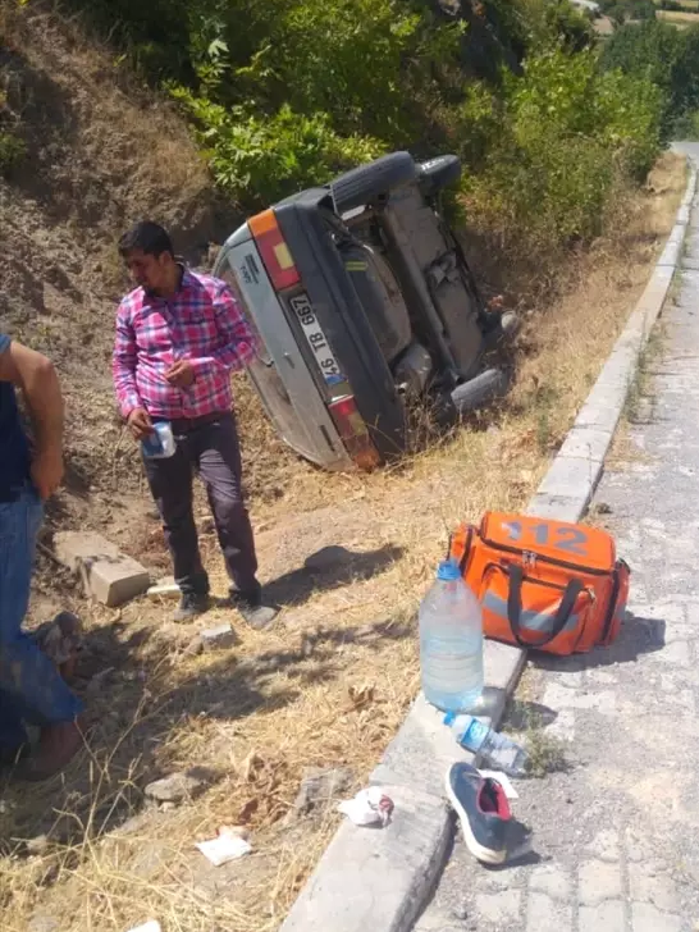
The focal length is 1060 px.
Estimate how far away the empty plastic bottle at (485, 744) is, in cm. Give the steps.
Opposite edges: (443, 718), (527, 771)
Real size across the line of sight: about 31.8 cm
Size in the image = sqrt((527 - 443)^2 + (771 - 718)^2) = 99 px
Distance from the camera = focal length * real size / size in the image = 1060 * 31.8 / 99 = 340.5 cm
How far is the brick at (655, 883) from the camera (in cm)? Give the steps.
Opposite edges: (628, 864), (677, 908)
Real size across the line of sight: about 18.2 cm
Size in the image = sqrt((677 - 628)^2 + (908 - 864)^2) = 66 px
Distance from the camera = focal length * real size / size in the image = 1060 * 18.2 / 66 = 292.3 cm
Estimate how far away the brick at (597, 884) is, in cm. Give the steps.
Opposite edges: (593, 859), (593, 904)
Real size across the line of sight: about 12.4 cm
Size in the image = 904 - 859 = 45 px
Distance from the camera = focal length * real size / size in the image = 1060 * 12.4 / 45 = 292.1 cm
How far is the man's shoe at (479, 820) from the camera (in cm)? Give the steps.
Opposite edges: (463, 762), (502, 864)
Real size across the line of sight: about 31.5 cm
Size in the image = sqrt((502 - 463)^2 + (864 - 762)^2) = 109 px
Distance from the camera = focal length * real size / size in the image = 1060 * 31.5 / 109 = 306.3 cm
